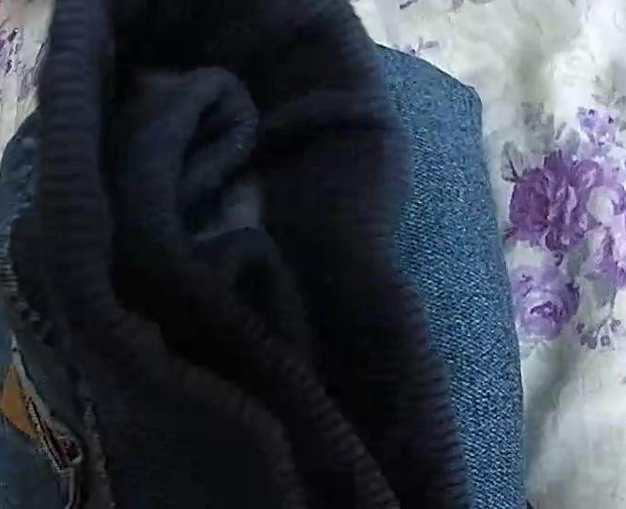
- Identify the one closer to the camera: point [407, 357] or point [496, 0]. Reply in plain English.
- Checking point [407, 357] against point [496, 0], the one with less depth is point [407, 357].
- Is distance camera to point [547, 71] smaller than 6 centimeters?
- No
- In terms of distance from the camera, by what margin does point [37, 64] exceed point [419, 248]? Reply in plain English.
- Relative to the camera, point [37, 64] is deeper than point [419, 248] by 25.0 centimeters.
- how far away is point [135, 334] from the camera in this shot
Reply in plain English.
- Measured from the camera, point [135, 334] is 6.2 centimeters away.
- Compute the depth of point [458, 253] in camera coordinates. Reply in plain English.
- From the viewpoint of this photo, point [458, 253] is 9.2 centimeters away.
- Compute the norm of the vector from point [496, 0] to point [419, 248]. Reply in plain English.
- The distance from point [496, 0] to point [419, 248] is 7.8 centimeters.
